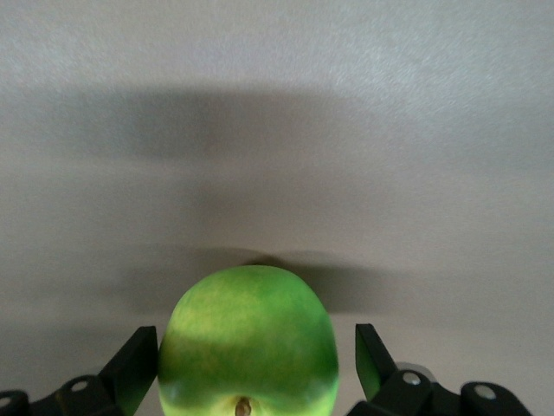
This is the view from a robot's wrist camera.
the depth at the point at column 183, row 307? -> Around 140mm.
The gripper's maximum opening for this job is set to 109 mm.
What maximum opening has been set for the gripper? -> The maximum opening is set to 109 mm.
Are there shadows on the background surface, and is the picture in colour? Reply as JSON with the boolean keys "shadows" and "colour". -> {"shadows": true, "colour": true}
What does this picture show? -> A green apple sits between two black gripper fingers at the bottom of the view, against a plain grey surface.
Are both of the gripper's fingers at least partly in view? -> Yes, both are.
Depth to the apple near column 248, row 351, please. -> About 122mm.
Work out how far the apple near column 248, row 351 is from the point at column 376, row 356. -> The distance is about 46mm.
